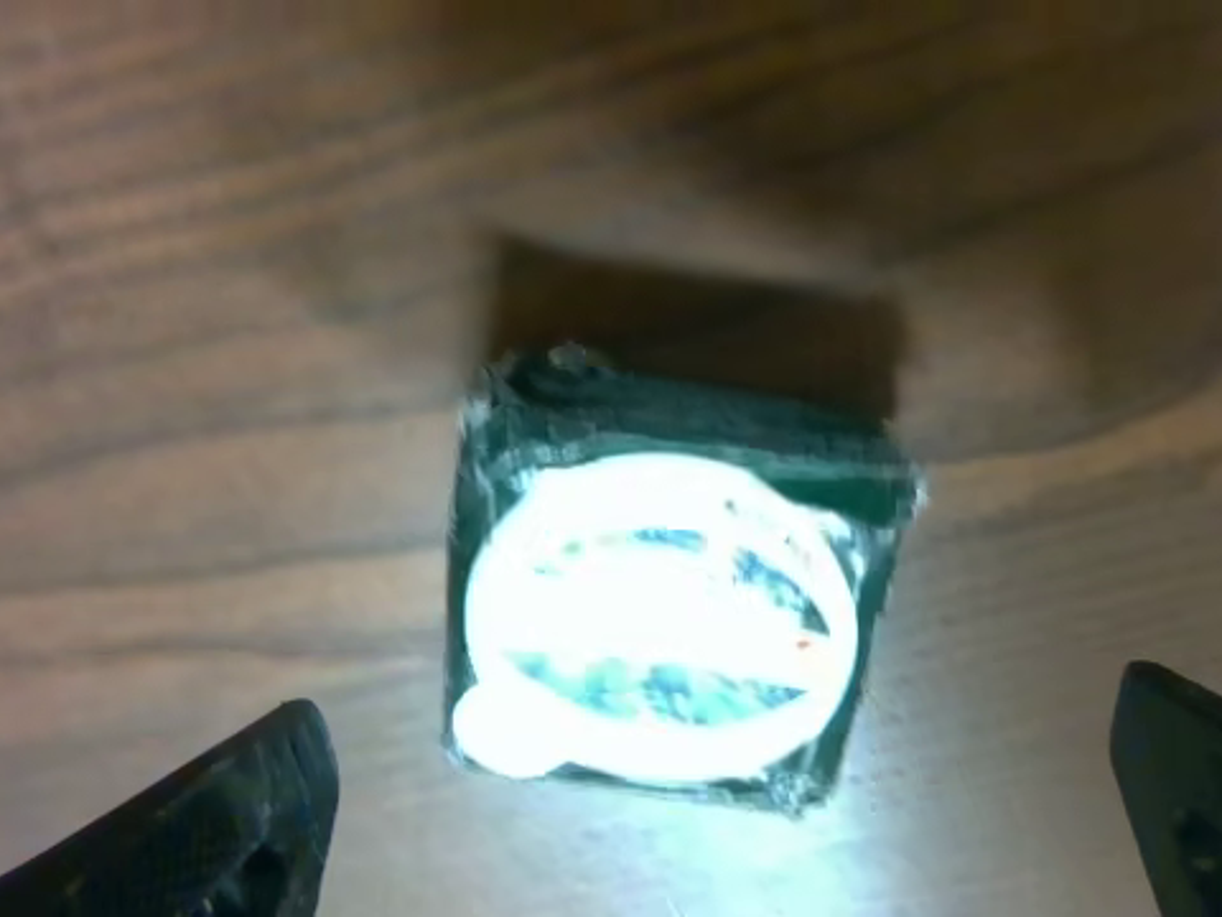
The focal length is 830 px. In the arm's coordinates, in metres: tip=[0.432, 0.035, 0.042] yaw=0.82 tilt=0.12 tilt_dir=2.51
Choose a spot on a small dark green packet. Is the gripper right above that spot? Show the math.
Small dark green packet: pixel (668, 612)
Spot straight below the gripper: (701, 681)
Gap right in the image ≈ -0.005 m
Gap up in the image ≈ 0.009 m
Image right, in the arm's axes = (cos(yaw), sin(yaw)) = (cos(0.82), sin(0.82)) = (0.682, 0.731)
Image up, in the arm's axes = (-sin(yaw), cos(yaw)) = (-0.731, 0.682)
Move = gap right * image right + gap up * image up = -0.005 * (0.682, 0.731) + 0.009 * (-0.731, 0.682) = (-0.010, 0.002) m
Target = tip + move = (0.432, 0.035) + (-0.010, 0.002) = (0.422, 0.037) m
Distance to move = sqrt((-0.010)^2 + 0.002^2) = 0.010 m
Lined up (within 0.02 m)? 0.010 < 0.02, so yes
